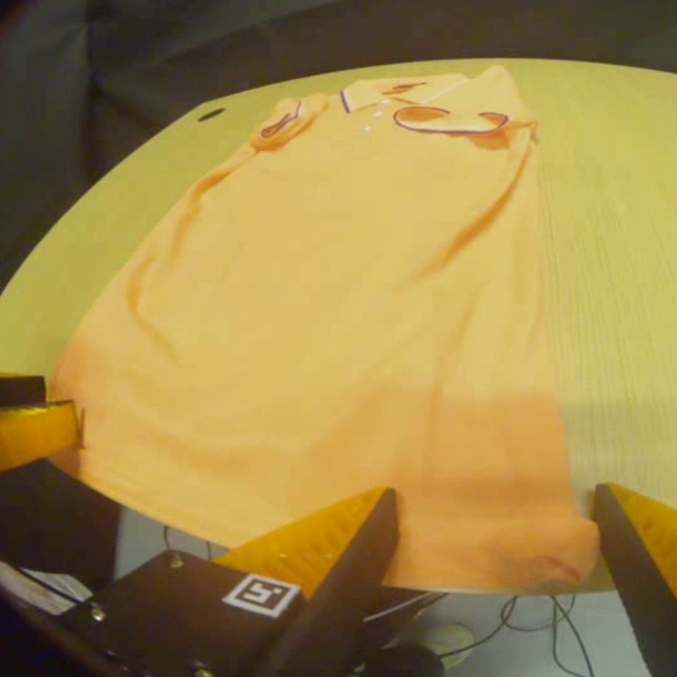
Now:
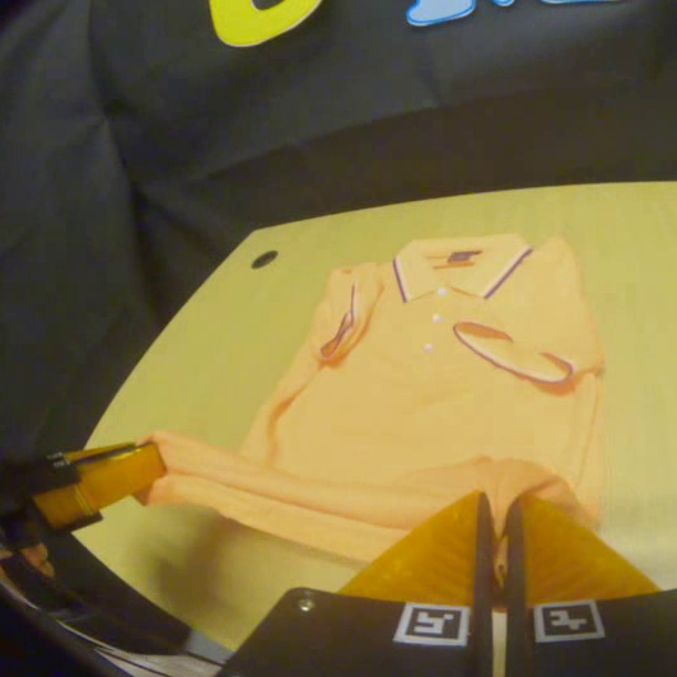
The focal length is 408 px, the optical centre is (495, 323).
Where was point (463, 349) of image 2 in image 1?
[403, 130]
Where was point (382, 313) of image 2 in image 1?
[324, 119]
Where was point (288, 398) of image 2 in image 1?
[218, 179]
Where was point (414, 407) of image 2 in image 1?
[346, 166]
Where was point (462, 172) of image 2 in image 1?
[413, 45]
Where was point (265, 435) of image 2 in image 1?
[186, 207]
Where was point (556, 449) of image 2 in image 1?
[493, 183]
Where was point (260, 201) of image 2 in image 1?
[210, 78]
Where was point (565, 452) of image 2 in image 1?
[502, 185]
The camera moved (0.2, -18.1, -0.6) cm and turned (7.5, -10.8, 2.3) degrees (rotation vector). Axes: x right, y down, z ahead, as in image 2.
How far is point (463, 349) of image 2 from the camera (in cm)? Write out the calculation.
In image 1: (403, 130)
Lens distortion: too large to triangulate
Estimated depth ~ 37.5 cm
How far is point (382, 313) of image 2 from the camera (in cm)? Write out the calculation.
In image 1: (324, 119)
Lens distortion: too large to triangulate
Estimated depth ~ 43.4 cm
